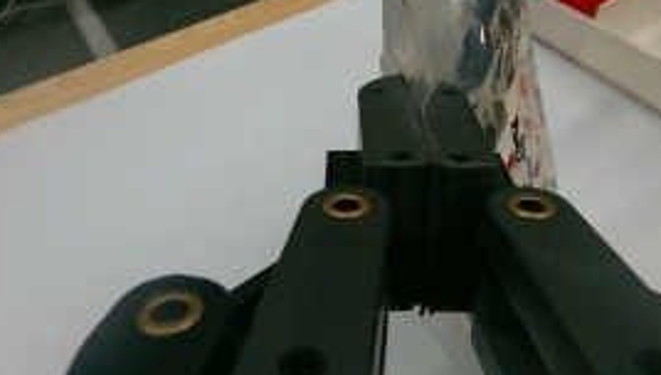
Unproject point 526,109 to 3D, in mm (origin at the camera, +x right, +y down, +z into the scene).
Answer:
(53, -21, 139)

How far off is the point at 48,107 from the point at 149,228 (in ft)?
0.592

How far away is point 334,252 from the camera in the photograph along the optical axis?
7.0cm

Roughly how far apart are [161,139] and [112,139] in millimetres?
38

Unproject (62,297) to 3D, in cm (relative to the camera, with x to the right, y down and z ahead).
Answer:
(-15.8, 6.5, 33.6)

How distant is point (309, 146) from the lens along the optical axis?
410 millimetres

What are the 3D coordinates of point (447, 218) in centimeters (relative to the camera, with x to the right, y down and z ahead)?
(1.9, 0.5, 8.7)

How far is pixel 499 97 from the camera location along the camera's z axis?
0.129 m

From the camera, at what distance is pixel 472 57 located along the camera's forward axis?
125mm

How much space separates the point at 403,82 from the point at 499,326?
0.062 metres

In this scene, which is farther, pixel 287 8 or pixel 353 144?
pixel 287 8

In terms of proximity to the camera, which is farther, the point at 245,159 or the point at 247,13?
the point at 247,13

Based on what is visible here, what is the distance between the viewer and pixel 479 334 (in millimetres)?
87

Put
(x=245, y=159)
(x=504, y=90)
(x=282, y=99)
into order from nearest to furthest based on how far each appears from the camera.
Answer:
(x=504, y=90), (x=245, y=159), (x=282, y=99)

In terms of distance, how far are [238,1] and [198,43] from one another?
1.344m

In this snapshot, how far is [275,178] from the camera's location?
391mm

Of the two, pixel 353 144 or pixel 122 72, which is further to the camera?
pixel 122 72

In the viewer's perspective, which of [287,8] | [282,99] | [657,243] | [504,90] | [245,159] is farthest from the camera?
[287,8]

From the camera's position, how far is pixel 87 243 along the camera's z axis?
14.21 inches

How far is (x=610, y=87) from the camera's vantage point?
441 millimetres

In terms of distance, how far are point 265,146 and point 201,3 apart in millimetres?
1503

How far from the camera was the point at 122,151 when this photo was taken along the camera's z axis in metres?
0.414

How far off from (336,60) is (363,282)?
1.422 feet
